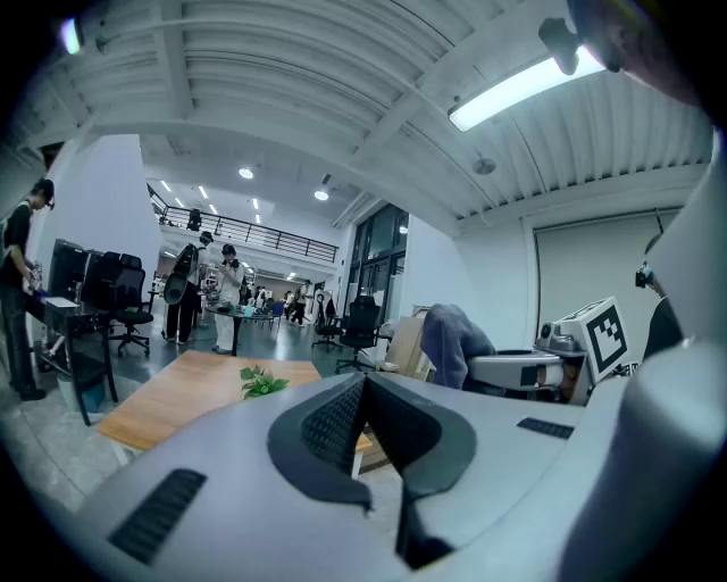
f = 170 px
1. How far is the point at (345,185) from me, looking through this camera? Reply in plain English.
Looking through the camera, the point at (345,185) is about 5.60 metres away.
2. Report the depth value at the point at (417,323). Reply in plain English.
The z-distance from the camera to the point at (417,323) is 2.92 metres.
3. What distance is the point at (470,310) from the camera at? Reply in plain English.
The point at (470,310) sits 2.27 metres from the camera.
4. What depth does the camera see the point at (251,160) at? Reply in plain English.
The depth of the point at (251,160) is 4.64 metres.
5. How far is the point at (320,368) to the point at (345,185)? Reply in plain English.
The 3D distance between the point at (320,368) and the point at (345,185) comes to 5.85 metres.
